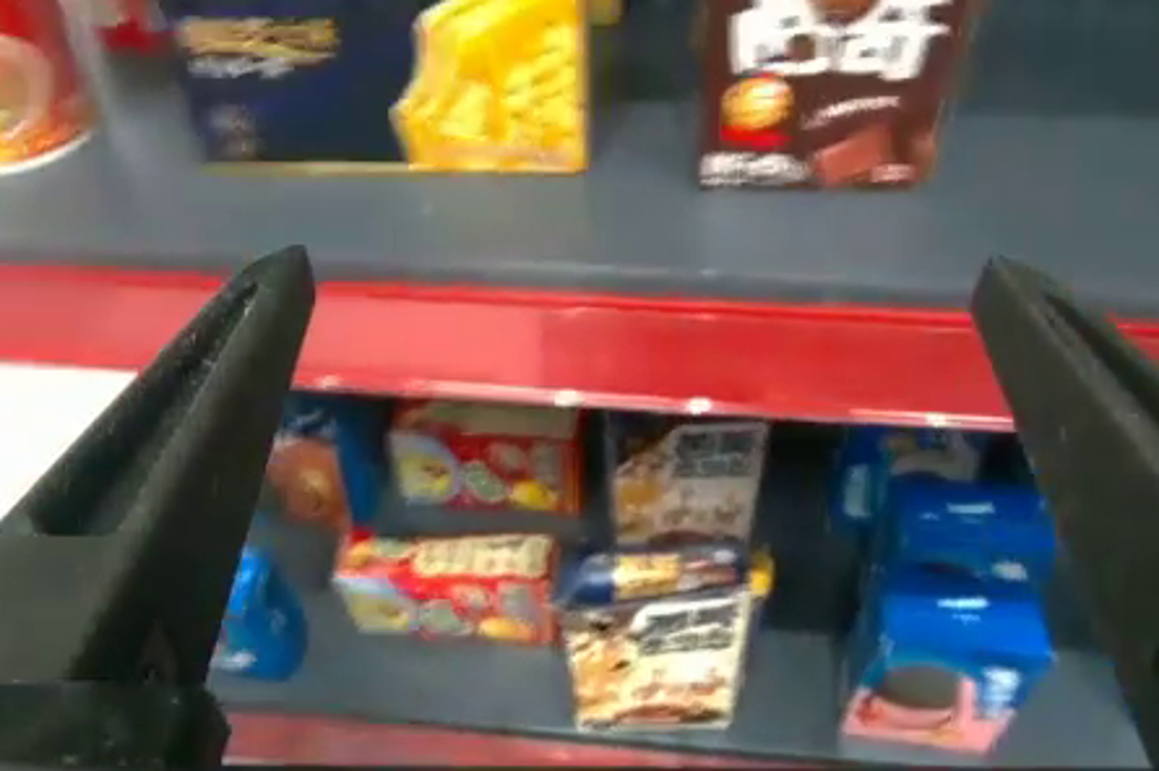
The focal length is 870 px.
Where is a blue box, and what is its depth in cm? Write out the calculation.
Pixel: (394, 19)
Opposite edges: (171, 38), (589, 15)
Size in pixels = √((589 − 171)² + (38 − 15)²) = 419 px
Physical size ≈ 14.7 cm
Depth = focal length × physical size ÷ size in pixels = 870 × 14.7 ÷ 419 = 30.5 cm
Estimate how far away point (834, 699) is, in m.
0.568
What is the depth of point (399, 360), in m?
0.300
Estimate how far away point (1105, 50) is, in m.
0.411
